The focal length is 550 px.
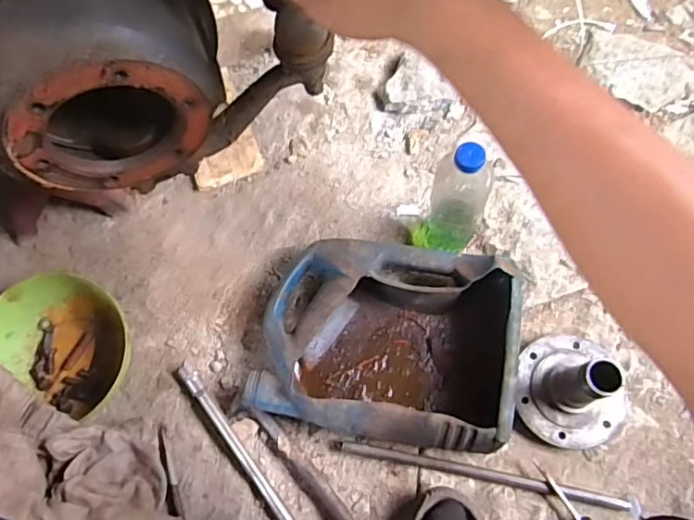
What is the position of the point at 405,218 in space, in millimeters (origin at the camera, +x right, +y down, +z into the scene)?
(84, -60, 793)

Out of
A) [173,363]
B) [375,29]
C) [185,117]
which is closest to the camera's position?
[375,29]

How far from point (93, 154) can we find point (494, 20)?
36.2 centimetres

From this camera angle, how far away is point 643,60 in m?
0.85

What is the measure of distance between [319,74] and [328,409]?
1.215ft

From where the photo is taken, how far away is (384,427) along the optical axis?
63.4 cm

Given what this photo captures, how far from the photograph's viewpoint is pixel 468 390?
2.361 feet

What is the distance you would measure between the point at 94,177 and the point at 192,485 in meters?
0.41

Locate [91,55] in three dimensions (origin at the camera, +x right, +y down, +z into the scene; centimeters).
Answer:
(-16.3, -13.0, 34.9)

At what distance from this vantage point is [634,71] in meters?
0.85

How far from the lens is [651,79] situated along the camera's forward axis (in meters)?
0.84

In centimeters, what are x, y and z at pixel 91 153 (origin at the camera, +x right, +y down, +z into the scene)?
(-22.3, -9.3, 47.9)

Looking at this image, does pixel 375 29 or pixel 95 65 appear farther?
pixel 95 65

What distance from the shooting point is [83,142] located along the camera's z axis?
1.549ft

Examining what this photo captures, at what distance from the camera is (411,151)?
32.54 inches

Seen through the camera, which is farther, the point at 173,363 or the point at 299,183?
the point at 299,183

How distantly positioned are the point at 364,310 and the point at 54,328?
42.2 centimetres

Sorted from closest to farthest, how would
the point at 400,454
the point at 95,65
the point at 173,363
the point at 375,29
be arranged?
the point at 375,29, the point at 95,65, the point at 400,454, the point at 173,363

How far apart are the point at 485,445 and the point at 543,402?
0.12 metres

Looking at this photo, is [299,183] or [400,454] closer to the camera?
[400,454]

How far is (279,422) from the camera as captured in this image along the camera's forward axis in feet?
2.29

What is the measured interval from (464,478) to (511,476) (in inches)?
2.16

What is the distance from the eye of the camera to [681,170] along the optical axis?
0.25 m
